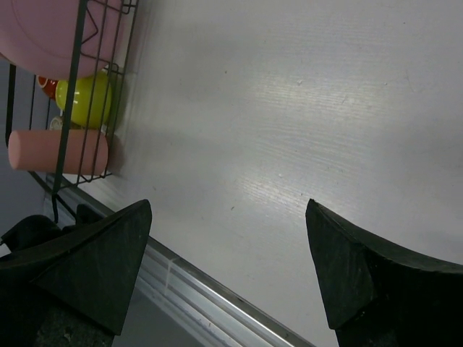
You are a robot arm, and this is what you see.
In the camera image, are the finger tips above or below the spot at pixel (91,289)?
Above
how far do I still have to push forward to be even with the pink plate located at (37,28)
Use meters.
0.313 meters
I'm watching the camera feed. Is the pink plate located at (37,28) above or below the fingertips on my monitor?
Above
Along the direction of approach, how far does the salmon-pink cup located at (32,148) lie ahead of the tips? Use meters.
0.220 meters
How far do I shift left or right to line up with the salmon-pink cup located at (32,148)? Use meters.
Left: 0.311 meters
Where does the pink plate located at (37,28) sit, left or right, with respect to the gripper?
Left
